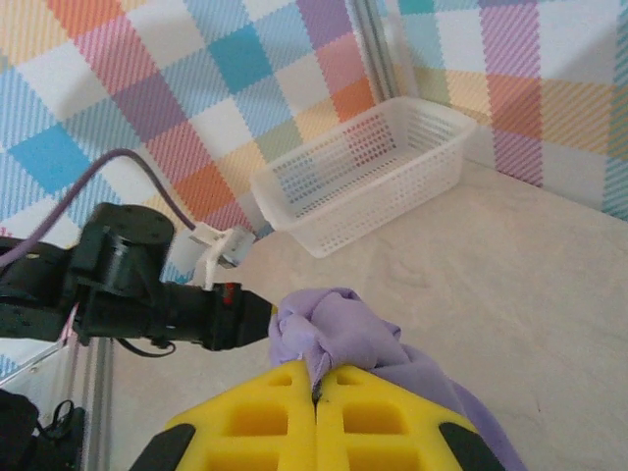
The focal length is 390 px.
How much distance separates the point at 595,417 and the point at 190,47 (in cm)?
70.5

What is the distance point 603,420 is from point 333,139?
59.7 cm

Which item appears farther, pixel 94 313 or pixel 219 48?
pixel 219 48

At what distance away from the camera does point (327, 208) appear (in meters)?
0.55

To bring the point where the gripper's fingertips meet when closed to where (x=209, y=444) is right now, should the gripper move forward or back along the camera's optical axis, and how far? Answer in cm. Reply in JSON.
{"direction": "back", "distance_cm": 3.3}

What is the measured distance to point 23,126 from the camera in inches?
22.76

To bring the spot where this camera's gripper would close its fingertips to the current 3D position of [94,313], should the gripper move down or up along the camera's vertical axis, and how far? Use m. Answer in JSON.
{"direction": "down", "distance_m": 0.028}

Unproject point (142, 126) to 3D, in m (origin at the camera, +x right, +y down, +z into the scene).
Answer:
(-0.280, -0.186, 0.644)

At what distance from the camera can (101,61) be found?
584 millimetres

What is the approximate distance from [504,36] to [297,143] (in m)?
0.40

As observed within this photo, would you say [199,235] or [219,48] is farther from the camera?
[219,48]

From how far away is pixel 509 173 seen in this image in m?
0.62

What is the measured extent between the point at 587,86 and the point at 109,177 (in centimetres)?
69.8

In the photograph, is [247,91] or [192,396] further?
[247,91]

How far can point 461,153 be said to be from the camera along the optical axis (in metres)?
0.59

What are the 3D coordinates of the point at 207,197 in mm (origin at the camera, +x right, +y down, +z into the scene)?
(-196, -75, 741)

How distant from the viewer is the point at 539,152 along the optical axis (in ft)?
1.78

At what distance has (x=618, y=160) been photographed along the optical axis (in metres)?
0.44

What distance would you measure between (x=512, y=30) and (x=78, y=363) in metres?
0.84

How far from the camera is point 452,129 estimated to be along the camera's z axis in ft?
2.04

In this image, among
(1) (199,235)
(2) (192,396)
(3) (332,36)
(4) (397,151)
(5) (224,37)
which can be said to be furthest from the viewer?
(4) (397,151)

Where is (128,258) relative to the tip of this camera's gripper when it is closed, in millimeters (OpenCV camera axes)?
(-142, -18, 206)

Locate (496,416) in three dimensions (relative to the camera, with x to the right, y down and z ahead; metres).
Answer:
(0.175, 0.169, 0.359)

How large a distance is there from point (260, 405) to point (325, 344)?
0.073 ft

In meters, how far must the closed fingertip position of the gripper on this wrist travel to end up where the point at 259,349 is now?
0.47

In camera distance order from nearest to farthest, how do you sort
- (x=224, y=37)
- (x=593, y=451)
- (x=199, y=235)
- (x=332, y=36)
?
(x=593, y=451), (x=199, y=235), (x=224, y=37), (x=332, y=36)

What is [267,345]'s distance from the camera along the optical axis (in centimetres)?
53.5
